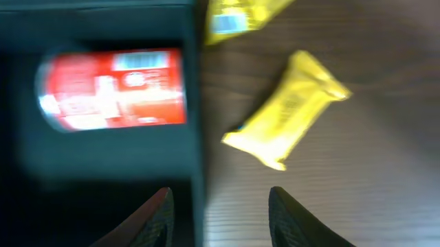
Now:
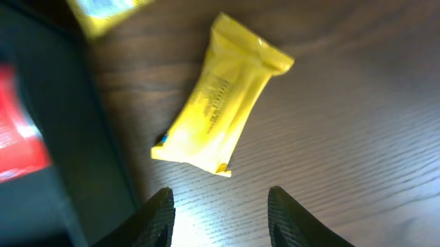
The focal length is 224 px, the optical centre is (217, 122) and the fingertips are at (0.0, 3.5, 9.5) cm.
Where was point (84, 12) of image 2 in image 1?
[212, 28]
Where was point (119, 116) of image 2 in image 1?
[207, 105]
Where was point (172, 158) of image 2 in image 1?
[238, 146]
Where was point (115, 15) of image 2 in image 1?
[230, 34]
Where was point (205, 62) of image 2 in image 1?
[281, 80]
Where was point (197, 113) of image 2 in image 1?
[271, 113]
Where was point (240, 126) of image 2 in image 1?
[300, 131]
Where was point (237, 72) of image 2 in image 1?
[307, 92]
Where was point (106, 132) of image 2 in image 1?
[197, 114]
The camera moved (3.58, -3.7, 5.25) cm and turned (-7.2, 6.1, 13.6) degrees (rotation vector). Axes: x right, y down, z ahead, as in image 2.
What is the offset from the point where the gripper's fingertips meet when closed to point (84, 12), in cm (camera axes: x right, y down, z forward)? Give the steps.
Same point in image 1: (212, 28)
Lens distortion: small
With the camera's turn undone = (212, 28) rotated by (7.2, -6.1, -13.6) degrees = (160, -1)
Parallax in x = 160 - 84 = 76 px
Pixels from centre = 160 - 217 = -57 px
Depth = (focal length × move right - pixels from centre × move ahead) / parallax = (224 × 3.58 - (-57) × 5.25) / 76 = (801.92 - (-299.25)) / 76 = 1101.17 / 76 = 14.5 cm
Right of the camera ≈ -8.8 cm
Down from the camera ≈ -7.2 cm
Offset = (right, down, depth) - fingertips = (-8.8, -7.2, 14.5) - (0.0, 3.5, 9.5) = (-8.8, -10.7, 5.0) cm
Would closing now pinch that exact spot? no
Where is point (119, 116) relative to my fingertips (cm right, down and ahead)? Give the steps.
Same point in image 1: (207, 105)
Lens distortion: small
With the camera's turn undone = (207, 105) rotated by (7.2, -6.1, -13.6) degrees = (175, 82)
Parallax in x = 175 - 119 = 56 px
Pixels from centre = 175 - 217 = -42 px
Depth = (focal length × move right - pixels from centre × move ahead) / parallax = (224 × 3.58 - (-42) × 5.25) / 56 = (801.92 - (-220.5)) / 56 = 1022.42 / 56 = 18.3 cm
Right of the camera = (x - centre x) × depth / focal length = (119 - 217) × 18.3 / 224 = -8.0 cm
Down from the camera = (y - centre y) × depth / focal length = (116 - 122) × 18.3 / 224 = -0.5 cm
Offset = (right, down, depth) - fingertips = (-8.0, -0.5, 18.3) - (0.0, 3.5, 9.5) = (-8.0, -4.0, 8.8) cm
Would closing now pinch that exact spot? no
